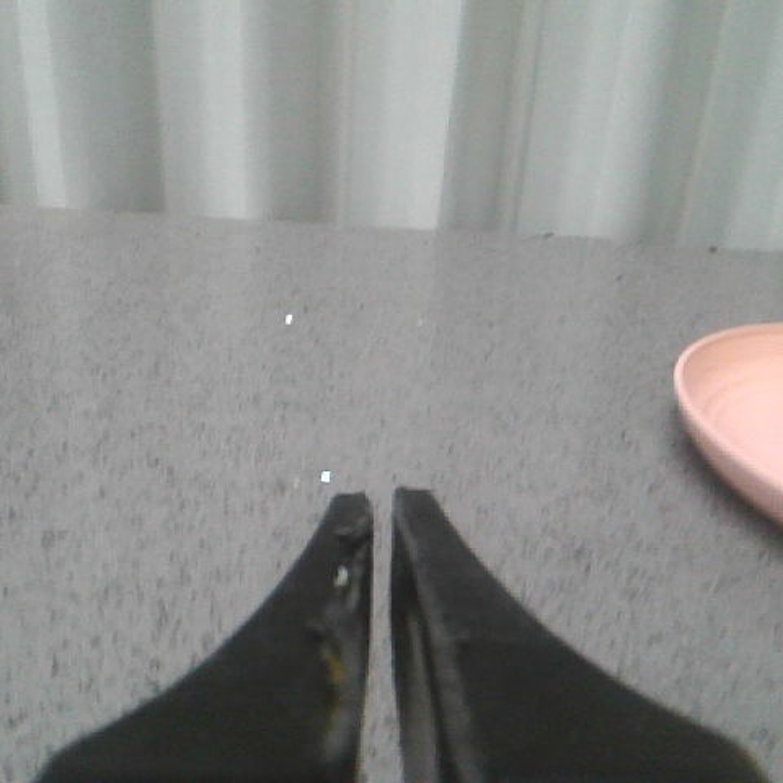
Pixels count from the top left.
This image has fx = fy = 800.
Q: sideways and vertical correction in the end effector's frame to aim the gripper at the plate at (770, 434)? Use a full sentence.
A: To center the plate at (770, 434) on the tool axis, the gripper moves 0.174 metres to the right and 0.083 metres down.
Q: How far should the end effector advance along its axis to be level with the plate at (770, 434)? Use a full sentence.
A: The gripper's remaining advance to be level with the plate at (770, 434) is 0.220 metres.
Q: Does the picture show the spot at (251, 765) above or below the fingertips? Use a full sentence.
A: In the picture, the spot at (251, 765) is below the fingertips.
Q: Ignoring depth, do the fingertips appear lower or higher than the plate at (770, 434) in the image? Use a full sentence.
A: The fingertips are lower in the image.
